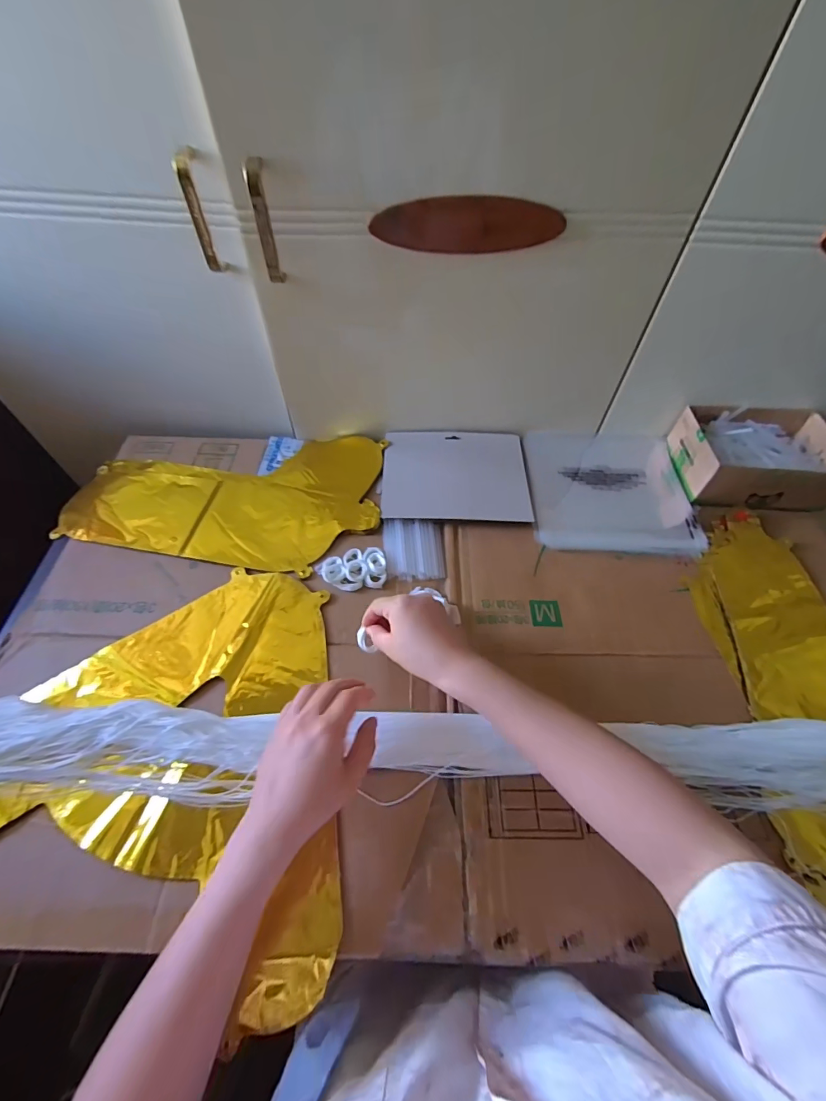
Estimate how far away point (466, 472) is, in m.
0.599
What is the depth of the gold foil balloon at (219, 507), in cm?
58.3
